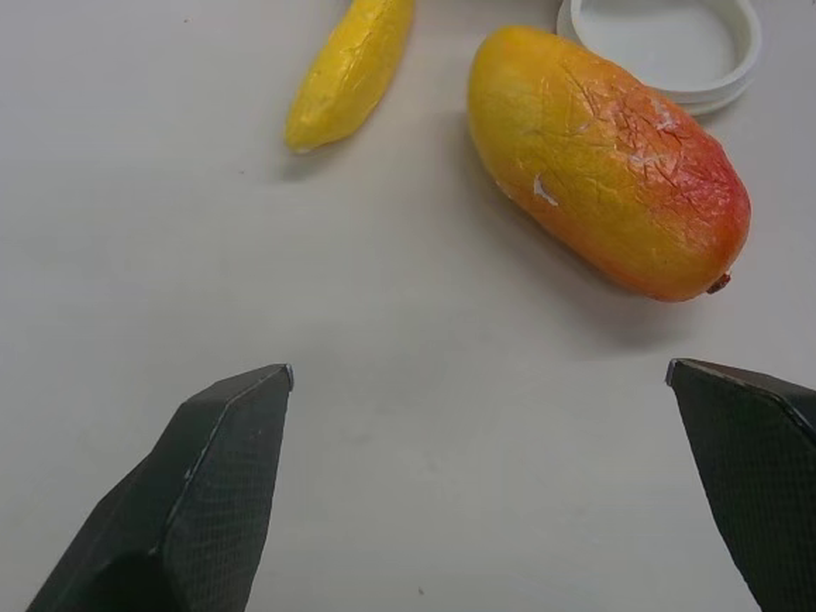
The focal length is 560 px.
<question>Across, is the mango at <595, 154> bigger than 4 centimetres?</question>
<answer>yes</answer>
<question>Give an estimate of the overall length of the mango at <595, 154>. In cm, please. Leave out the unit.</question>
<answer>11</answer>
